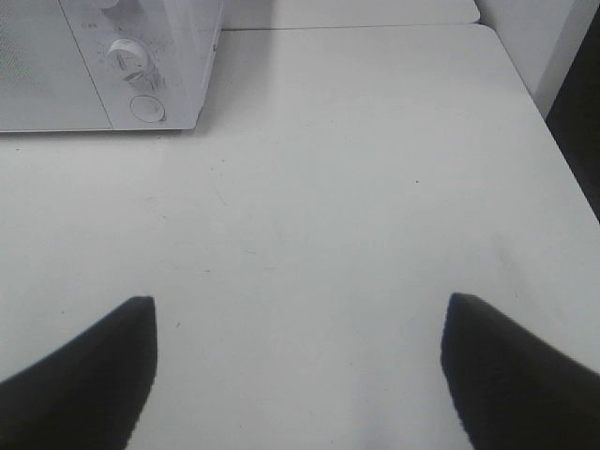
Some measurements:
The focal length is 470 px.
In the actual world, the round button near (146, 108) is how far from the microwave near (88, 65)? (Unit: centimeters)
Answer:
6.7
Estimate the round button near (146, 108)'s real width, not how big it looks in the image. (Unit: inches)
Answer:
1.4
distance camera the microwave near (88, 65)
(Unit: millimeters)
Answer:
463
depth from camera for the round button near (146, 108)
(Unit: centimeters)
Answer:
50.1
